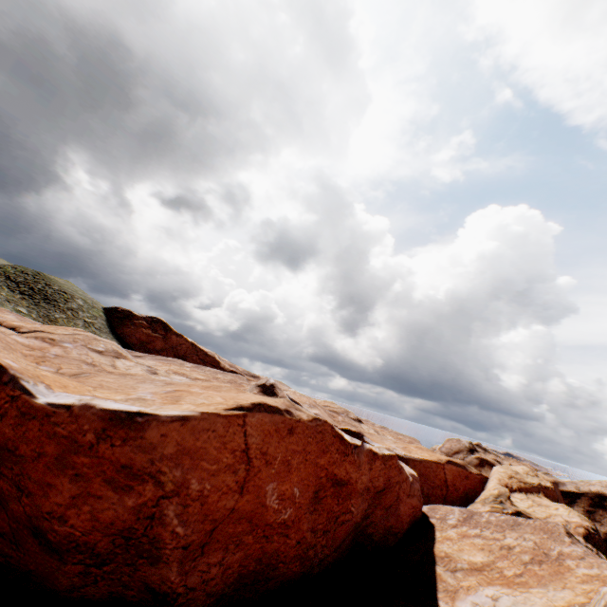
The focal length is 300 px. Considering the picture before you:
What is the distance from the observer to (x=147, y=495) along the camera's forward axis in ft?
33.0

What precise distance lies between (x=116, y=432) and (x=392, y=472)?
1808cm

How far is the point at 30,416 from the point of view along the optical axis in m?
9.34

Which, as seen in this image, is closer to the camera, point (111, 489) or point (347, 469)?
point (111, 489)

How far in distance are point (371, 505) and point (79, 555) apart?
16029 mm

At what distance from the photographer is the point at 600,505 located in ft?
117

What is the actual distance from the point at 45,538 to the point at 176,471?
4.68 meters

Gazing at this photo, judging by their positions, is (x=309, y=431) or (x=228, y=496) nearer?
(x=228, y=496)

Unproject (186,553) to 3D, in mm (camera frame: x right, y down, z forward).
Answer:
(-4227, 9019, 10953)

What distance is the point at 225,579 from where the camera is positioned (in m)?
12.5

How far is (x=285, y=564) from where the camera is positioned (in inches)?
557

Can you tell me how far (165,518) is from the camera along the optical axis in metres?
10.4

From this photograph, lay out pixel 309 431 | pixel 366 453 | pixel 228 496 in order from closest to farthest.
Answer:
pixel 228 496, pixel 309 431, pixel 366 453

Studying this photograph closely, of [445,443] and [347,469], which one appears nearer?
[347,469]

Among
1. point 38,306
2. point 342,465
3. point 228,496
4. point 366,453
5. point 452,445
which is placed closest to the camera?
point 228,496

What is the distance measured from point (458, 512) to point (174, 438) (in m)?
24.0

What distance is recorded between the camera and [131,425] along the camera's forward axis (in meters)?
9.73

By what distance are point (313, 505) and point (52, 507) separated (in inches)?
422

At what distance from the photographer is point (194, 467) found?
10.8 meters

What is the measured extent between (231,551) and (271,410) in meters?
5.73

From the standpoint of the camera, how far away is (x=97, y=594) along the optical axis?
1090 centimetres

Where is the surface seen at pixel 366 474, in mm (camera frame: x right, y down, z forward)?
(3734, 10135, 17969)

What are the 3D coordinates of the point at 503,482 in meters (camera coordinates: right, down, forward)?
(22.04, 19.73, 33.50)
